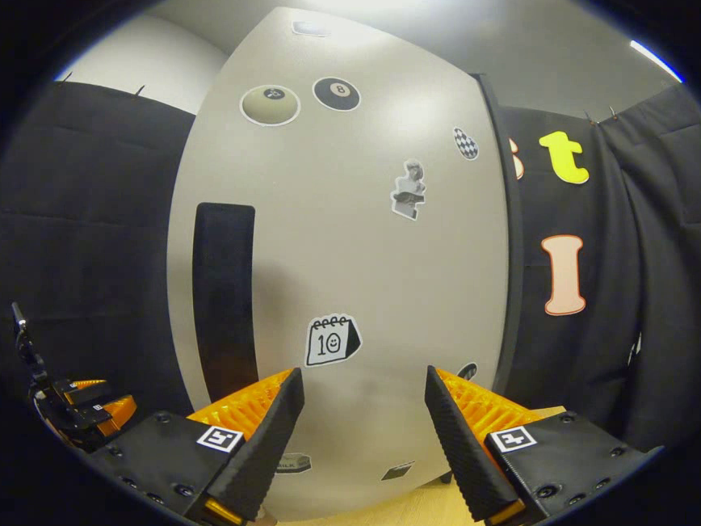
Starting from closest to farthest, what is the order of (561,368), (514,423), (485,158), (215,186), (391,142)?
1. (514,423)
2. (215,186)
3. (391,142)
4. (485,158)
5. (561,368)

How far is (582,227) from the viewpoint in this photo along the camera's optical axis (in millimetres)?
585

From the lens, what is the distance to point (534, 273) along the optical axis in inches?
25.27

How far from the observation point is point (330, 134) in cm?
16.1

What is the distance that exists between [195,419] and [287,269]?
0.106 metres

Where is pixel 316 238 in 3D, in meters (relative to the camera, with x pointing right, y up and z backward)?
(-0.021, 0.017, -0.158)

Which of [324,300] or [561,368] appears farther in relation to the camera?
[561,368]

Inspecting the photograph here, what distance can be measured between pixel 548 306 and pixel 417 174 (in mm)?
729

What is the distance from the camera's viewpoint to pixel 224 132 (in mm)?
125

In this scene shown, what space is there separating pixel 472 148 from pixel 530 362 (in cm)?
75.7

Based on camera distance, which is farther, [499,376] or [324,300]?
[499,376]

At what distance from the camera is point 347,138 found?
0.550 feet

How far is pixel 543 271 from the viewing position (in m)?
0.631

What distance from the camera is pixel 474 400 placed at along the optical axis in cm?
9.4

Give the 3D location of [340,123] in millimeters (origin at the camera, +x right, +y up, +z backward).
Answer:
(-9, 117, -164)

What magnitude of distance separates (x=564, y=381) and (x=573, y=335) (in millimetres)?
188

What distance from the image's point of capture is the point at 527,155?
0.678 meters

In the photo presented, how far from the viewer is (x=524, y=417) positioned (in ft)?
0.230

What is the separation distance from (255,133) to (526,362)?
896mm

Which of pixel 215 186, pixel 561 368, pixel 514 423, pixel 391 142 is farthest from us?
pixel 561 368

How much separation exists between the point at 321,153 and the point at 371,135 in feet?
0.169

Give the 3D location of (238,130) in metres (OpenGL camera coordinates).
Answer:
(-0.071, 0.093, -0.129)

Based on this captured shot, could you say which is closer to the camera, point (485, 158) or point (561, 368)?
point (485, 158)
